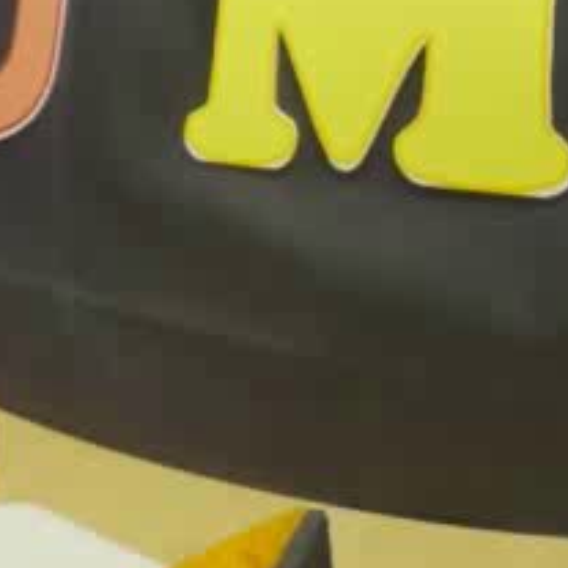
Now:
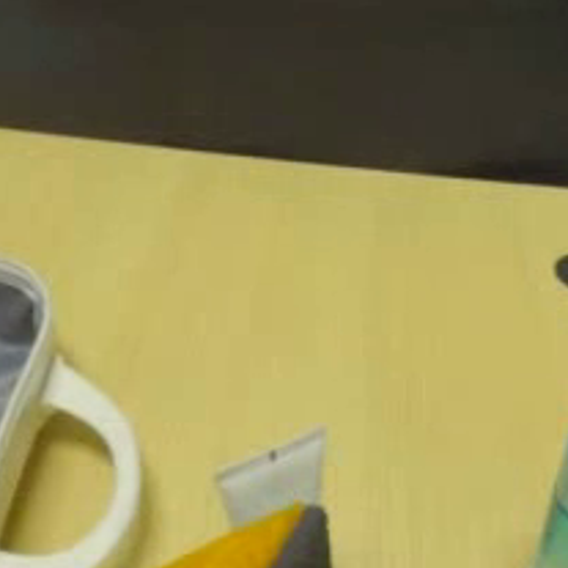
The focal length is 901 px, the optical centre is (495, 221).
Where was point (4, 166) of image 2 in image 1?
[188, 520]
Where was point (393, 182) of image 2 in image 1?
out of view
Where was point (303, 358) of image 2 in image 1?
out of view
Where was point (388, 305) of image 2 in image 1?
out of view
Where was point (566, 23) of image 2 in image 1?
out of view
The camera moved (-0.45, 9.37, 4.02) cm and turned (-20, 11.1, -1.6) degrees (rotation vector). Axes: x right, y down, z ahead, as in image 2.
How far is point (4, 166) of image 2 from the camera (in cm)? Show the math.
Same point in image 1: (188, 520)
Lens distortion: too large to triangulate
Estimated depth ≈ 71.7 cm
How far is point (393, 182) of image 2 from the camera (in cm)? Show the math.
Same point in image 1: out of view, so can't triangulate
Estimated depth ≈ 82.0 cm
